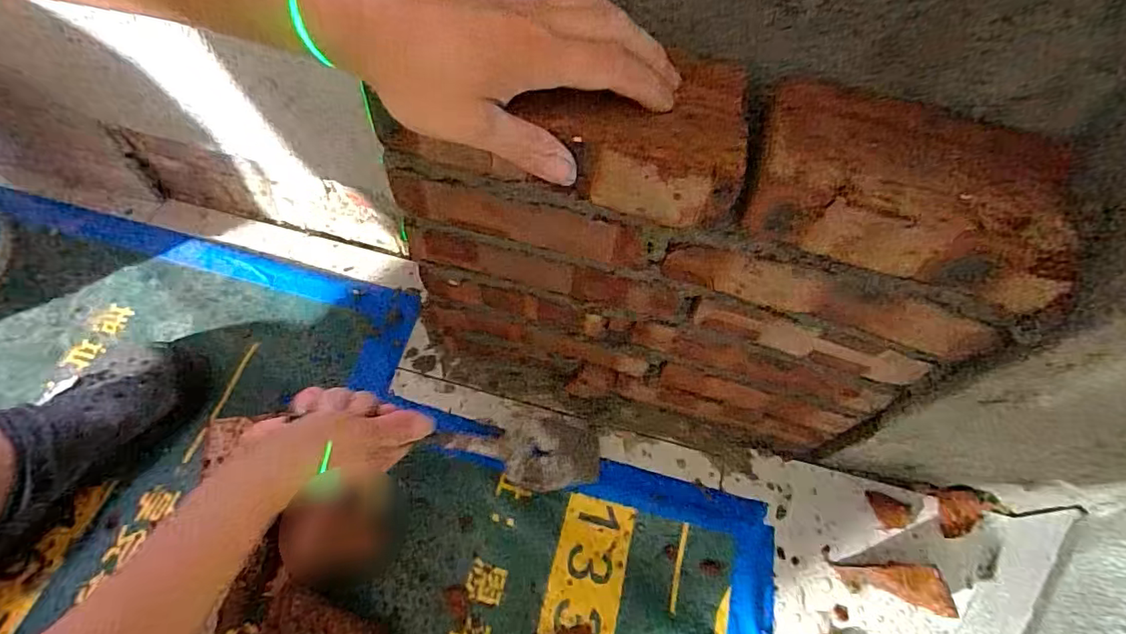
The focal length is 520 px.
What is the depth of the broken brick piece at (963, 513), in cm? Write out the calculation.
Endpoints: (938, 508), (986, 508)
Real size ≈ 4.8 cm
Size in the image = 986 - 938 = 48 px
Depth = focal length × real size / size in the image = 520 × 4.8 / 48 = 52.0 cm
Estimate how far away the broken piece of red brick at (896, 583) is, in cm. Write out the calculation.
Endpoints: (831, 565), (955, 605)
Real size ≈ 11.8 cm
Size in the image = √((955 - 831)² + (605 - 565)²) = 130 px
Depth = focal length × real size / size in the image = 520 × 11.8 / 130 = 47.2 cm
